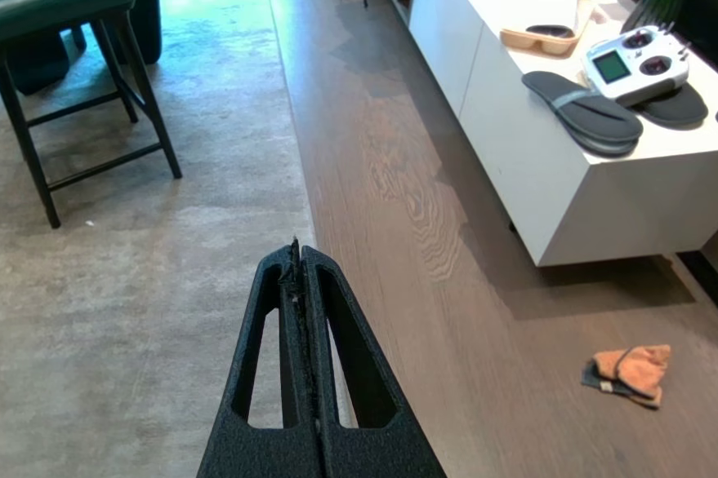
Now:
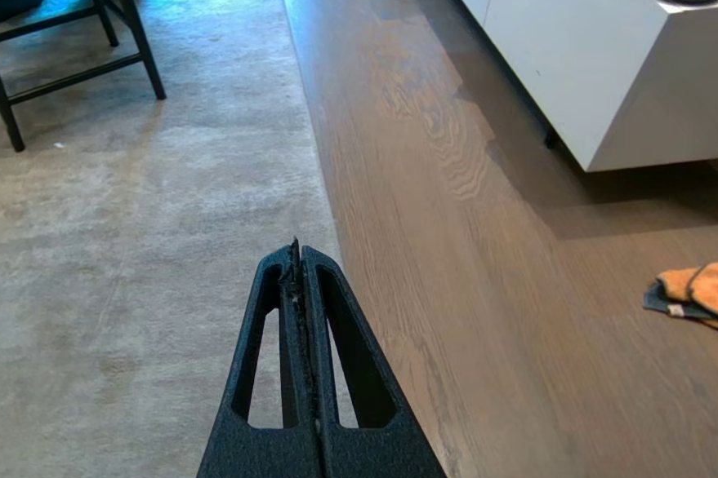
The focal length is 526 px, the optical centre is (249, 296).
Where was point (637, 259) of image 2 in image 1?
[579, 339]
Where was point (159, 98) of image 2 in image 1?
[176, 177]
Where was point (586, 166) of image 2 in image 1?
[537, 261]
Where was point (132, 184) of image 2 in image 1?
[156, 263]
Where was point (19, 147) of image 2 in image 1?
[55, 223]
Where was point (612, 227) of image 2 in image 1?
[561, 308]
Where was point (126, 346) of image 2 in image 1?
[156, 414]
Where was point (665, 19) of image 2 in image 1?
[587, 168]
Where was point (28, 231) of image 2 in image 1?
[69, 306]
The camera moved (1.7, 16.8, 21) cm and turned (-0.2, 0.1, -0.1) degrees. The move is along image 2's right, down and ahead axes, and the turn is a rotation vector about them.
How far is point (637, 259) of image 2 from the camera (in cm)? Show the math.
Same point in image 1: (579, 339)
Lens distortion: small
Corrected for the turn = (579, 339) rotated by (0.2, -0.1, 0.1) degrees = (578, 338)
Disparity in y = 338 - 259 = 79 px
Pixels from centre = 338 - 296 = 42 px
Depth = (focal length · move down - pixels from centre · move ahead) / disparity = (526 · 16.8 - 42 · 21) / 79 = (8836.8 - 882) / 79 = 7954.8 / 79 = 100.7 cm
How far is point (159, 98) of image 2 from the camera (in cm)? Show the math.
Same point in image 1: (176, 177)
Lens distortion: small
Corrected for the turn = (176, 177) rotated by (0.2, -0.1, 0.1) degrees = (175, 175)
Disparity in y = 175 - 98 = 77 px
Pixels from centre = 175 - 296 = -121 px
Depth = (focal length · move down - pixels from centre · move ahead) / disparity = (526 · 16.8 - (-121) · 21) / 77 = (8836.8 - (-2541)) / 77 = 11377.8 / 77 = 147.8 cm
